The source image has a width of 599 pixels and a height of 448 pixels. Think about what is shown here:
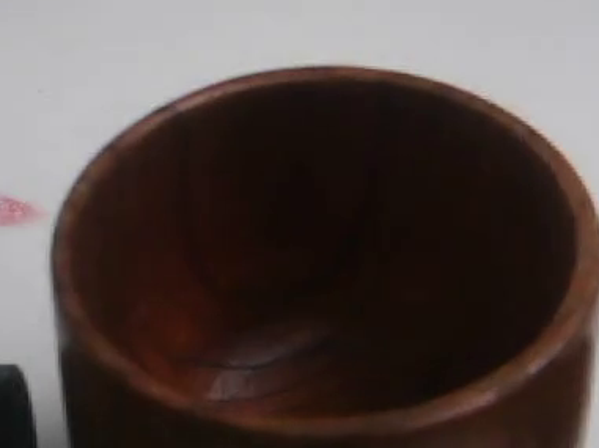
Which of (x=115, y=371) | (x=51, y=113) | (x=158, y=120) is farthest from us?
(x=51, y=113)

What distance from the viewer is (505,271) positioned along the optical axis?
11.8cm

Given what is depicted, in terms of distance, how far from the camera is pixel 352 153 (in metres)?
0.13

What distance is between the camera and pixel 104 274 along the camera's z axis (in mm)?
105

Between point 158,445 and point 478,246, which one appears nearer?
point 158,445

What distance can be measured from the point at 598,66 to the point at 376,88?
0.601ft

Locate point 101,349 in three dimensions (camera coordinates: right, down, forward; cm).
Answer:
(-2.0, 1.3, 7.9)

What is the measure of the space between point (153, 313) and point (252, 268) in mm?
20

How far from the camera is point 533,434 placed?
0.08 m

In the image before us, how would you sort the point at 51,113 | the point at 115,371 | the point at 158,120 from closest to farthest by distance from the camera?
1. the point at 115,371
2. the point at 158,120
3. the point at 51,113

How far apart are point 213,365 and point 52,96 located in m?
0.16

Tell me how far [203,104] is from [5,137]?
15.0 centimetres

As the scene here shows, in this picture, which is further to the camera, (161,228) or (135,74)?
(135,74)

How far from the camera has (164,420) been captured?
0.07 meters

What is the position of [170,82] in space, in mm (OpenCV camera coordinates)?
(-43, -48, 266)

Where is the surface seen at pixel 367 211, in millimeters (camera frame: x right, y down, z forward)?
(12, -2, 132)

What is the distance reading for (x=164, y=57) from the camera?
0.913 feet

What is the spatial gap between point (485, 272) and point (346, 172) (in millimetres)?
28

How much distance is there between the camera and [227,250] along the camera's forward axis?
0.13 meters

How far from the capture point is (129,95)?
26.1 centimetres

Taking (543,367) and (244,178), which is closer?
(543,367)

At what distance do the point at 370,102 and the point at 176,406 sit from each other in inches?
2.54

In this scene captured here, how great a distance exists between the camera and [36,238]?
210 millimetres
